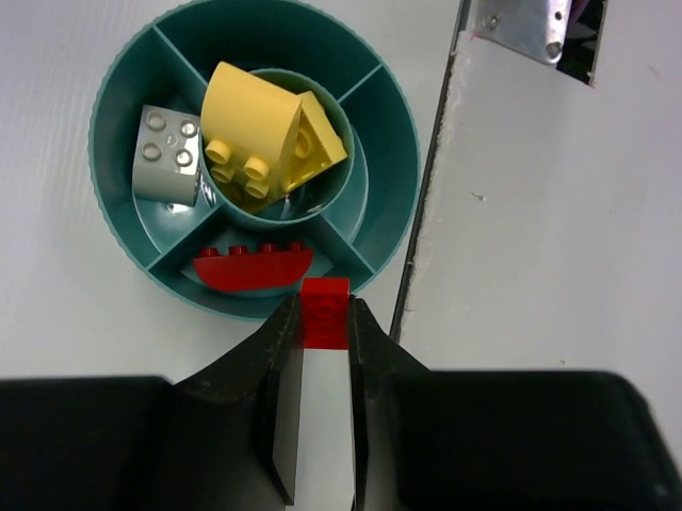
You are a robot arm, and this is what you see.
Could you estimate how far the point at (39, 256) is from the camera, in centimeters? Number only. 24.1
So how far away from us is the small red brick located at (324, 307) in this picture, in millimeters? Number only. 141
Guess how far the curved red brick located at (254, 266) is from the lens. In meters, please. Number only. 0.218
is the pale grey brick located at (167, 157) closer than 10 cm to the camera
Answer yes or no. No
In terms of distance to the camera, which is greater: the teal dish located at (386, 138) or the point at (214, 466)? teal dish located at (386, 138)
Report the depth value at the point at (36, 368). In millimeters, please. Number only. 241
